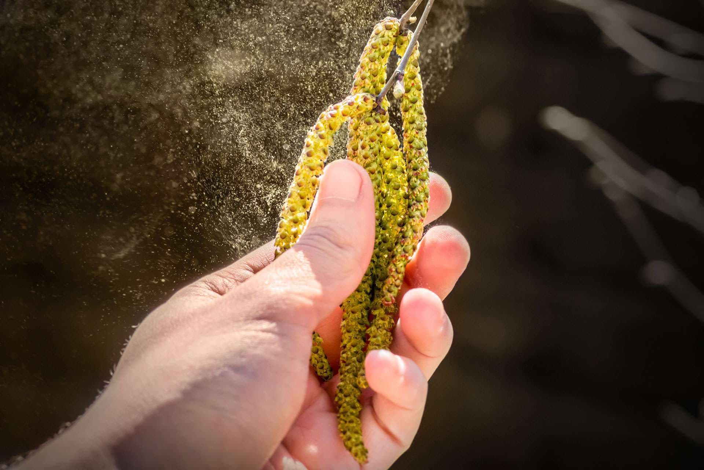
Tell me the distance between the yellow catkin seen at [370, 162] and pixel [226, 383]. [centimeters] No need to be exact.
About 9 cm apart.
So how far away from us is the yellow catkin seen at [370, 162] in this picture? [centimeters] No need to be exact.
About 22 cm from the camera.
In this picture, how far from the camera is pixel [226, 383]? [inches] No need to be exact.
Roughly 8 in from the viewpoint.
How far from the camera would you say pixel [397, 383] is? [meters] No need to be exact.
I'd estimate 0.21 m.
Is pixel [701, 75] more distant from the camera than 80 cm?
No
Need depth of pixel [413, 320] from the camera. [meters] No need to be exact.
Approximately 0.23 m.
